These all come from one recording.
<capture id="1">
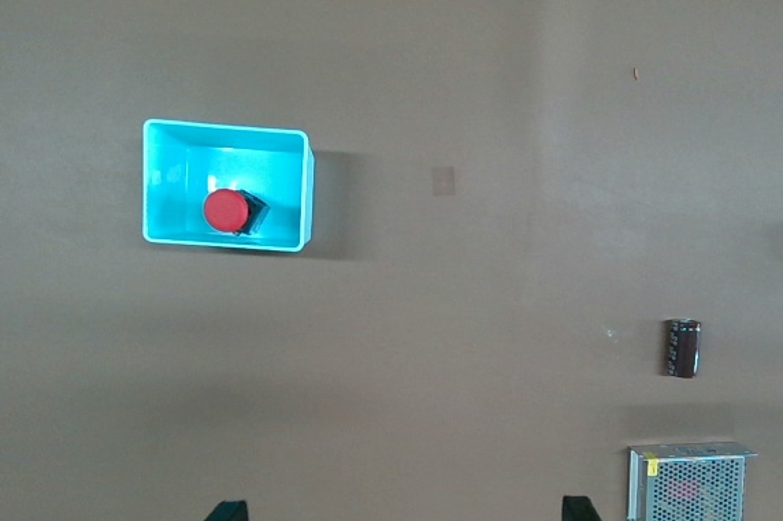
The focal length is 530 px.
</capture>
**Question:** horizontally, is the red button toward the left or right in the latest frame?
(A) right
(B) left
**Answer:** (B)

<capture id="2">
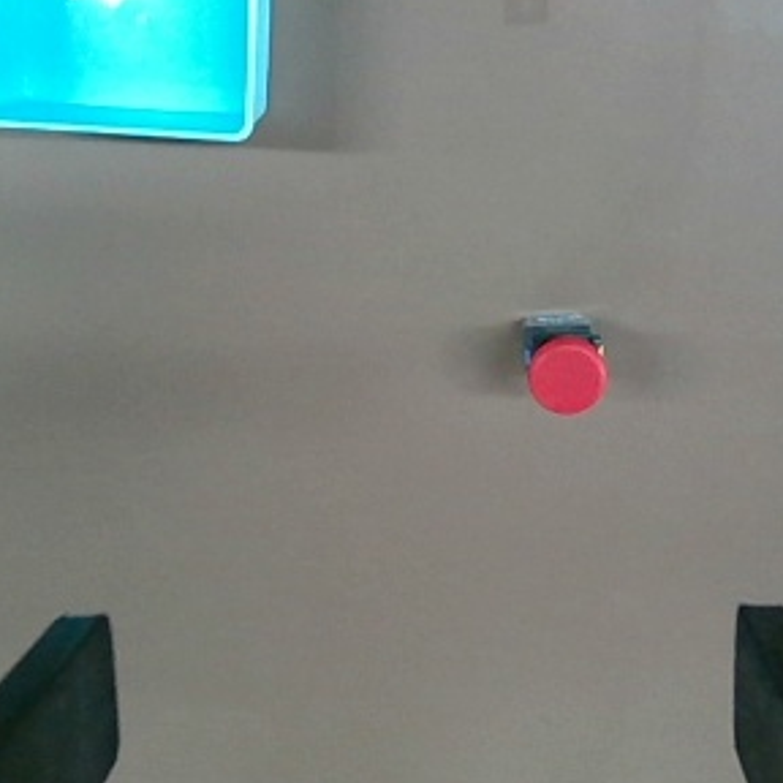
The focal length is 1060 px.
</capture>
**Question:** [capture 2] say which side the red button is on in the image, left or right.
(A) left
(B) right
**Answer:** (B)

